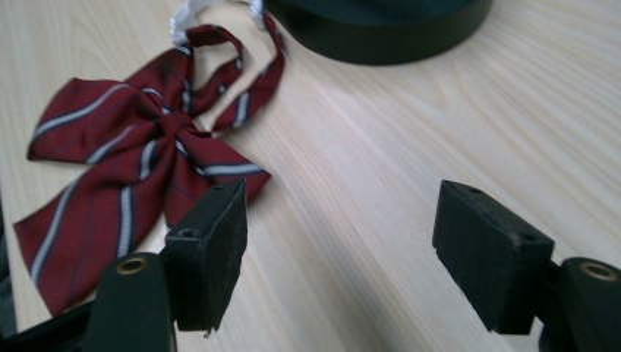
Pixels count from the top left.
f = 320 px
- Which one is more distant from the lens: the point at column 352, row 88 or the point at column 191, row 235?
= point at column 352, row 88
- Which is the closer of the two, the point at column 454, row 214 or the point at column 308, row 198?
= point at column 454, row 214
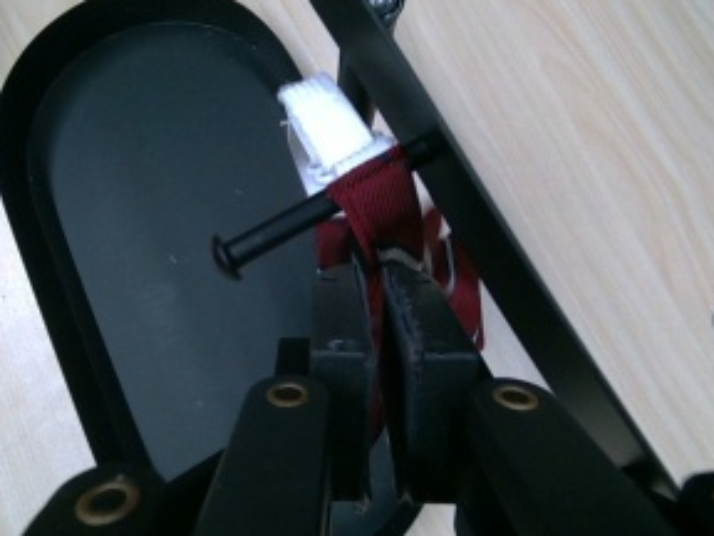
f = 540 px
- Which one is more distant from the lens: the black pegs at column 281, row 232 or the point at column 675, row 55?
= point at column 675, row 55
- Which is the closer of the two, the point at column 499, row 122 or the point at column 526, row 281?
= point at column 526, row 281
